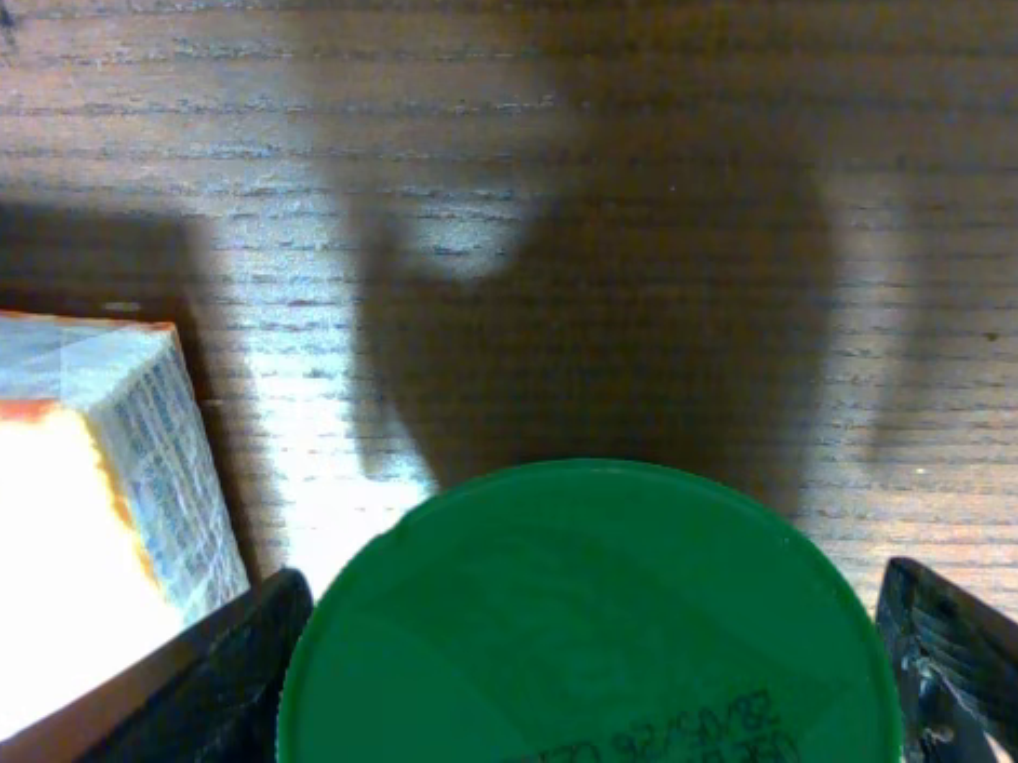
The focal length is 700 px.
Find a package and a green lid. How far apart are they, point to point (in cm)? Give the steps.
Package: at (68, 550), depth ≈ 8.3 cm
Green lid: at (586, 614), depth ≈ 8.1 cm
Offset across the image ≈ 6.2 cm
Depth offset = 8.3 − 8.1 = 0.2 cm
Total distance = √(offset across the image² + depth offset²) = √(6.2² + 0.2²) = 6.2 cm
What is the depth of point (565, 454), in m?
0.106
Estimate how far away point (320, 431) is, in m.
0.106
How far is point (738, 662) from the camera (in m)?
0.080
